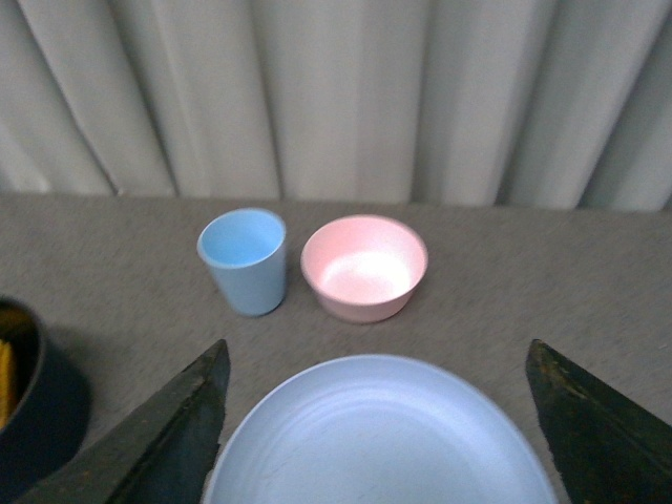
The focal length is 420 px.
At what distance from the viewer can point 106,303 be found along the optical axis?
442 mm

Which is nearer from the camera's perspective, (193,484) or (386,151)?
(193,484)

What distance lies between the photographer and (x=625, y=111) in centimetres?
47.8

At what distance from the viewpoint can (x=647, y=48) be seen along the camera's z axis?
396mm

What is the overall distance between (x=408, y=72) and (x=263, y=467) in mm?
389

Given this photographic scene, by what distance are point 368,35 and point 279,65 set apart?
0.343 feet

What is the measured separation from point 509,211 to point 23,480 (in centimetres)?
53.8

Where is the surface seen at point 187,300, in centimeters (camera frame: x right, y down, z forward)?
(-15.7, 4.6, 43.9)

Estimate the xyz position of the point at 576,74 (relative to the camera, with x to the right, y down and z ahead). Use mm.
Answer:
(253, -193, 436)

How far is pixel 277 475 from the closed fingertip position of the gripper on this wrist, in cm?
24.5

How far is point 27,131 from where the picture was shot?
50.2 centimetres

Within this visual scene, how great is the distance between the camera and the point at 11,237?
0.532 meters

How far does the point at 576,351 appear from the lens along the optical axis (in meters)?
0.374

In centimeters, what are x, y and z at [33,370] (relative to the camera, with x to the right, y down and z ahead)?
(-26.4, 9.8, 36.0)

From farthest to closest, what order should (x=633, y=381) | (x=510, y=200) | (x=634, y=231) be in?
(x=510, y=200) > (x=634, y=231) > (x=633, y=381)

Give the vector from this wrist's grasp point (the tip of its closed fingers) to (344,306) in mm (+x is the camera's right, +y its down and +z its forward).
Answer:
(0, 22, 277)

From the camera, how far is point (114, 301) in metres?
0.443

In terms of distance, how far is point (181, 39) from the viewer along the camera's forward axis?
399 mm

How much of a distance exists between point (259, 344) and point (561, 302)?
300 mm

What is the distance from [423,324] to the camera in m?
0.402

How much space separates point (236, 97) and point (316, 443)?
1.158 feet

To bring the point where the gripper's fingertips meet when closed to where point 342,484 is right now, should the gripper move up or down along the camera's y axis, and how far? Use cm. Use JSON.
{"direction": "down", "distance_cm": 13.8}

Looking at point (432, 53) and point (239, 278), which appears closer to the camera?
point (239, 278)

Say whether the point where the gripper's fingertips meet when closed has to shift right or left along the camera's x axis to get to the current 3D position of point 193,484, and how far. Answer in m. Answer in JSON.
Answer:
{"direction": "left", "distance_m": 0.036}

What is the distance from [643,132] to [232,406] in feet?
1.744

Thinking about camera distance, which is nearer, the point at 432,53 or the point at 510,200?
the point at 432,53

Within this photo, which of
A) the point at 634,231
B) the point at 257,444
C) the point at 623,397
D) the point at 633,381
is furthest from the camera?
the point at 634,231
